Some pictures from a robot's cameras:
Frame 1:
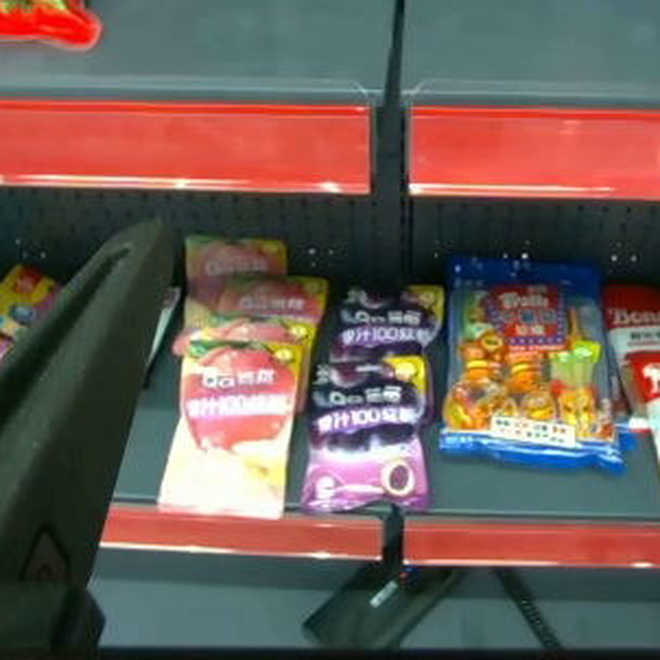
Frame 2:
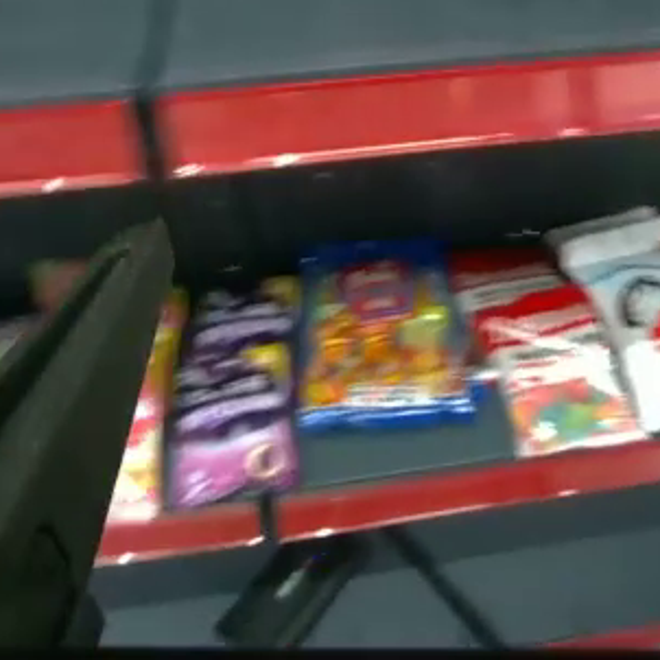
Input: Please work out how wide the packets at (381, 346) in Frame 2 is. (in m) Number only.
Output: 0.172
